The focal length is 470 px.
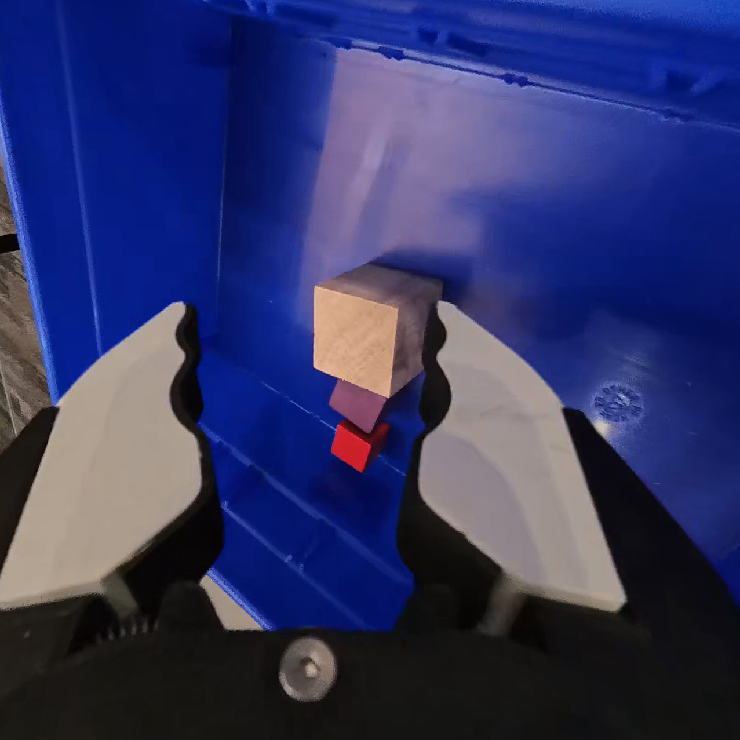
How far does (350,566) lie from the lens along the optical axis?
0.710 ft

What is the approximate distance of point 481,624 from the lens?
0.072 meters

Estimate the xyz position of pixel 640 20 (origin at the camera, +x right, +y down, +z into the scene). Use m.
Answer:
(0.034, -0.046, 0.063)

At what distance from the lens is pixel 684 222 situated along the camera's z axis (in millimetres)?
152

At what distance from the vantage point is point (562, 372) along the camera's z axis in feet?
0.630

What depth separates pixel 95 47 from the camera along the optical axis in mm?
154

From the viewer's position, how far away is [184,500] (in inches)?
2.71

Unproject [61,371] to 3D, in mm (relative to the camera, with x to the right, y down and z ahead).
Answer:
(-154, 0, 213)

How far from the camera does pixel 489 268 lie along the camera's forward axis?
0.188m

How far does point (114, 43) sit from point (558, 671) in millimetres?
221

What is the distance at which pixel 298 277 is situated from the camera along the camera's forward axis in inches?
9.38

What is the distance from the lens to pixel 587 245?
0.168 metres

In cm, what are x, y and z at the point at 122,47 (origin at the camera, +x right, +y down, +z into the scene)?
(-9.6, -12.5, 16.2)

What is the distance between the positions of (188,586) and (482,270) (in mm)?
162
